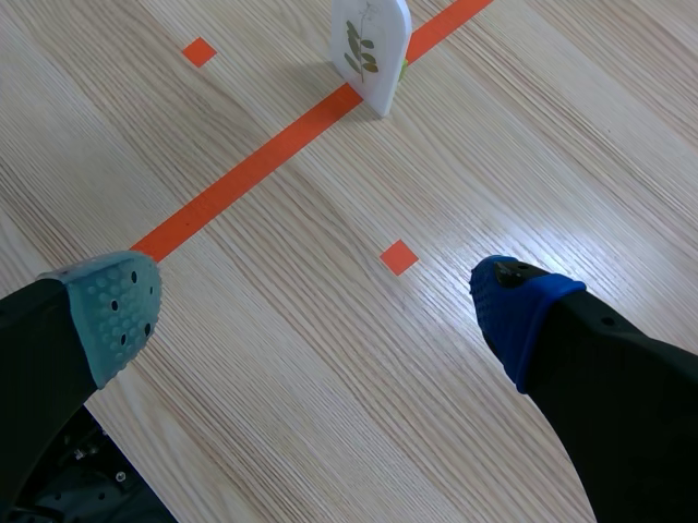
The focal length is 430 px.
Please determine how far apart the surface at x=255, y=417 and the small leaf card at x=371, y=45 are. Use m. 0.248 meters.
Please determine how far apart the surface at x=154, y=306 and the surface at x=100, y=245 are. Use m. 0.206 meters.
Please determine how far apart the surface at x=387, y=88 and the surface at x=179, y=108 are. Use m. 0.153 meters.
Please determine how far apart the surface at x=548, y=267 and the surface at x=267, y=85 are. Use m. 0.248 meters.
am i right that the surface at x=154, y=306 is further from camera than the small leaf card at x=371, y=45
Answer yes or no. No.
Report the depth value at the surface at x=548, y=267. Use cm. 30.7 centimeters.
